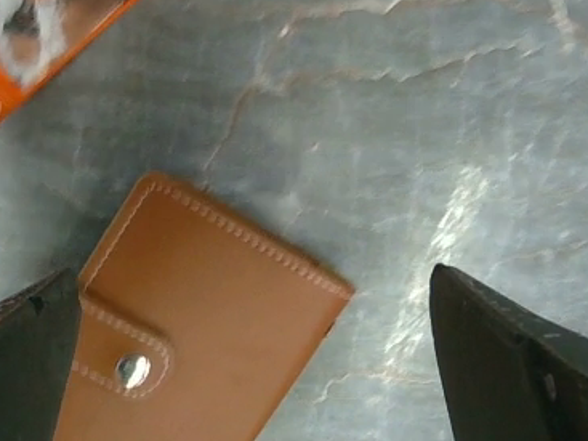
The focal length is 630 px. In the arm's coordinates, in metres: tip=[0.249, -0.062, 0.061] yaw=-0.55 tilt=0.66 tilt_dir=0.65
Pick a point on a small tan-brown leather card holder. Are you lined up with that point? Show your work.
Small tan-brown leather card holder: pixel (207, 315)
Spot straight below the gripper: (217, 238)
Gap right in the picture ≈ -0.004 m
Gap up in the picture ≈ -0.024 m
Picture right, in the arm's axes = (cos(yaw), sin(yaw)) = (cos(-0.55), sin(-0.55)) = (0.853, -0.523)
Picture up, in the arm's axes = (-sin(yaw), cos(yaw)) = (0.523, 0.853)
Move = gap right * picture right + gap up * picture up = -0.004 * (0.853, -0.523) + (-0.024) * (0.523, 0.853) = (-0.016, -0.018) m
Target = tip + move = (0.249, -0.062) + (-0.016, -0.018) = (0.233, -0.080) m
Distance to move = sqrt((-0.016)^2 + (-0.018)^2) = 0.024 m
Lined up (within 0.02 m)? 0.024 >= 0.02, so no
